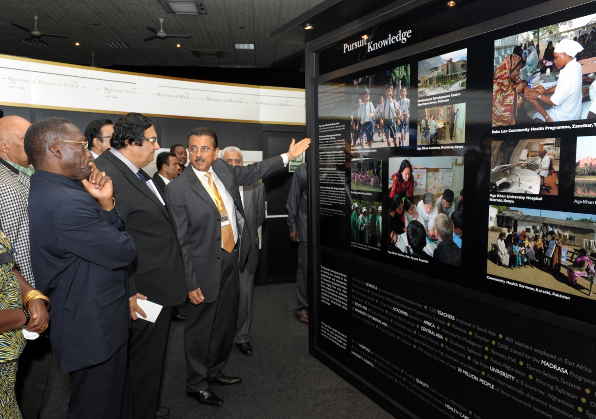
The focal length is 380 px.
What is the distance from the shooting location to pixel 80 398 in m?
1.77

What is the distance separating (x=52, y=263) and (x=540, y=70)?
7.34 ft

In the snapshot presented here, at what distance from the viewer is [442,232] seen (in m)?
2.08

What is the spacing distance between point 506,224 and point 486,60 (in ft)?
2.55

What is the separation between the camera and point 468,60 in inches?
74.8

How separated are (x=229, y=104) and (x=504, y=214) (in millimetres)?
4212

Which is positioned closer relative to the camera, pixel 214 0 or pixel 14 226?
pixel 14 226

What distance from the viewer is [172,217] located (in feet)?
8.43

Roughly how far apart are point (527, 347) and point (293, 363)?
1952 millimetres

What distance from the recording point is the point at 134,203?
6.89 ft

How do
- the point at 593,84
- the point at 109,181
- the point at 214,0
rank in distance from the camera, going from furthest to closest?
the point at 214,0 → the point at 109,181 → the point at 593,84

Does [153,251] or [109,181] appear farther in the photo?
[153,251]

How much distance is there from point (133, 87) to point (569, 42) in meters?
4.51

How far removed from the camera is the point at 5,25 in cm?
764

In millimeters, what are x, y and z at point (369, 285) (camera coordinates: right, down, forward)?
(488, 520, 2645)

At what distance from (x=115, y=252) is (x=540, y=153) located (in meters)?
1.87

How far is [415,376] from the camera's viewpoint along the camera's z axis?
2312 mm

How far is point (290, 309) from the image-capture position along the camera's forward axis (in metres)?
4.48

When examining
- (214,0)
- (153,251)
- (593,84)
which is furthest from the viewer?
(214,0)

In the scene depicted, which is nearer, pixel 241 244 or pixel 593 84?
pixel 593 84

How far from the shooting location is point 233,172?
119 inches

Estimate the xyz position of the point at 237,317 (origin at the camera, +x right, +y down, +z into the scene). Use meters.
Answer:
(-0.55, 0.98, 3.49)

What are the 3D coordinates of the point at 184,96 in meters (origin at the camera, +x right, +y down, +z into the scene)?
(-1.48, -1.47, 5.02)
